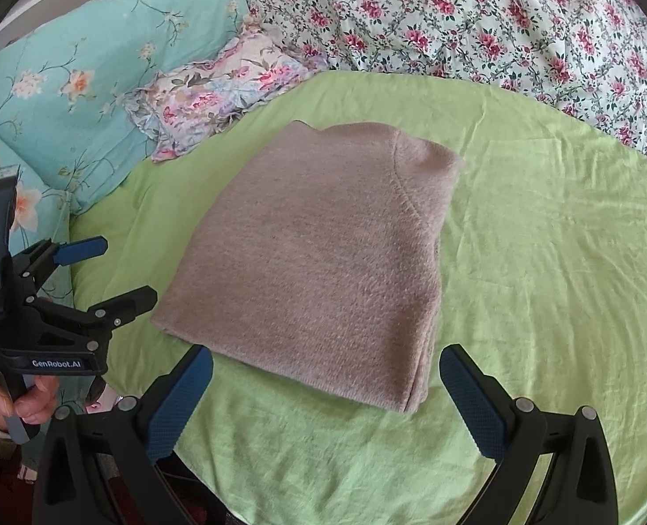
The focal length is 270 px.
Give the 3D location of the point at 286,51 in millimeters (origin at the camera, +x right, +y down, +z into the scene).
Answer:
(-92, -522, 517)

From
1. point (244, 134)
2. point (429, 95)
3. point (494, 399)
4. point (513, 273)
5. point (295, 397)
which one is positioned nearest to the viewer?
point (494, 399)

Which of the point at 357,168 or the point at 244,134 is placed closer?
the point at 357,168

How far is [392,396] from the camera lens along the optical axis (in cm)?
14.1

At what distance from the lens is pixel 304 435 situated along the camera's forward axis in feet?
0.51

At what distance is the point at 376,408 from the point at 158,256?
0.30 meters

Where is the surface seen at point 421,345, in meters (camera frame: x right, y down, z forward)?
(0.058, 0.049, 0.148)

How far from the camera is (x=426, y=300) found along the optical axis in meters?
0.15

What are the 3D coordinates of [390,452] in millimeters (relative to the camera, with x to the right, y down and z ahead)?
(42, 120, 137)

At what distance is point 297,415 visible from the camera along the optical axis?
0.16m

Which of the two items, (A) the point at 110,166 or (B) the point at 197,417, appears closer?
(B) the point at 197,417

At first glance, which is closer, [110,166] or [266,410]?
[266,410]

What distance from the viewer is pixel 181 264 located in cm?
22.3

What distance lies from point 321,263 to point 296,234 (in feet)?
0.10

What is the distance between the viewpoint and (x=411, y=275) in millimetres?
163

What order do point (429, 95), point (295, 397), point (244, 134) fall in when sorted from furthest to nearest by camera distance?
point (244, 134), point (429, 95), point (295, 397)

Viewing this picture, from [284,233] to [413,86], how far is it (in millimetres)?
415

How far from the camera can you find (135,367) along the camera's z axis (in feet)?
0.71

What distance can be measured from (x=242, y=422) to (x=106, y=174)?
0.54 metres

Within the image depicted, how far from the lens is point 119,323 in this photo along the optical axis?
128 mm

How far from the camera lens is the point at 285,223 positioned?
0.21 meters

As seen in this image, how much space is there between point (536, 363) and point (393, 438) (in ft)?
0.40

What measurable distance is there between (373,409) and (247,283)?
12.6 cm
